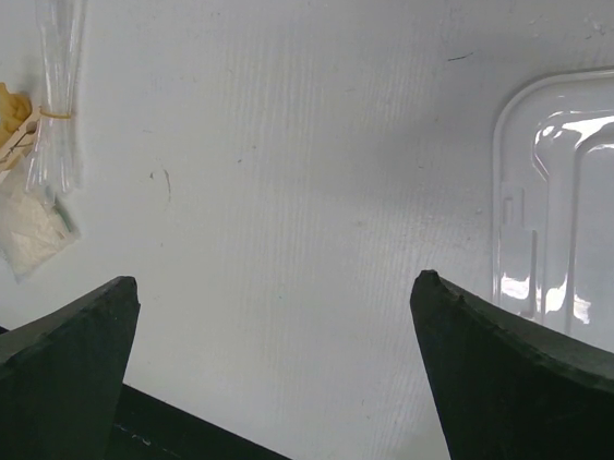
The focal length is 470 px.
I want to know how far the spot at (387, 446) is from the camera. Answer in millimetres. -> 376 mm
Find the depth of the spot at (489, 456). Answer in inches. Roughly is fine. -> 4 in
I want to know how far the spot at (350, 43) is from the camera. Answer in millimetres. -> 290 mm
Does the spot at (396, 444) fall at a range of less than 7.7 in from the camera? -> no
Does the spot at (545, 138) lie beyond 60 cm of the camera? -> no
